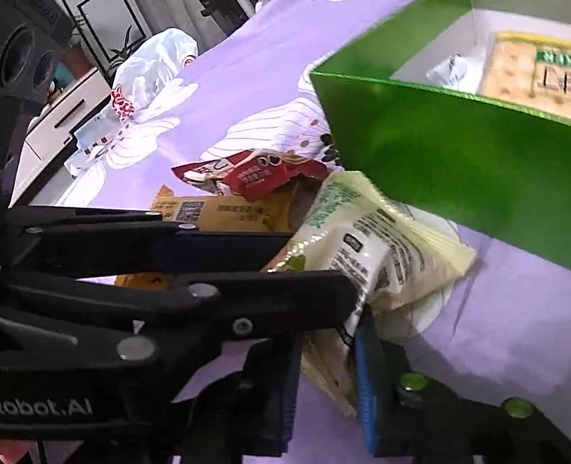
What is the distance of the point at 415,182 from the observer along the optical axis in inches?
5.77

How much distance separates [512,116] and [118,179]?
30.9cm

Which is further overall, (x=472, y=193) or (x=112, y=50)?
(x=112, y=50)

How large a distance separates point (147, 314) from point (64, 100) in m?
2.111

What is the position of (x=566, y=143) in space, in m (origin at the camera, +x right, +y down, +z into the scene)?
(0.082, -0.027, 0.075)

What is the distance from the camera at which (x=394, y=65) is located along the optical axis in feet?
0.578

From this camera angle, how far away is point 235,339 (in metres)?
0.081

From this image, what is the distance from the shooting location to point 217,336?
0.251 feet

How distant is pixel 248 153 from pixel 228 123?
8.8 centimetres

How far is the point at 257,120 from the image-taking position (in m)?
0.267

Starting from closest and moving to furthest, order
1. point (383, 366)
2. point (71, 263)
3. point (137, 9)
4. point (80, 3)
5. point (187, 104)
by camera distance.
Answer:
point (383, 366) → point (71, 263) → point (187, 104) → point (80, 3) → point (137, 9)

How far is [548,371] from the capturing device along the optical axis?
9.0cm

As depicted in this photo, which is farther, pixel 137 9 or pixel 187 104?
pixel 137 9

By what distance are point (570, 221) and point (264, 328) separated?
11.1 centimetres

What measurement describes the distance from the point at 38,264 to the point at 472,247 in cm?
17.4

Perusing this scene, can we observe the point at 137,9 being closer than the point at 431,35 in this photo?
No

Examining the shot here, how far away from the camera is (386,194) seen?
17.1 centimetres

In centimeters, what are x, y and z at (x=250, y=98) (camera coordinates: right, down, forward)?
(-3.4, -12.0, 29.7)

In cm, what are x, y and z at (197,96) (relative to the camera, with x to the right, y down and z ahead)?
(-9.8, -14.3, 34.3)

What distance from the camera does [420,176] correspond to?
142 mm

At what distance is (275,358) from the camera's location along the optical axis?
92 mm

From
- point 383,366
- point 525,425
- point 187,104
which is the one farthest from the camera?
point 187,104

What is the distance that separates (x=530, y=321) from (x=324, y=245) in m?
0.086
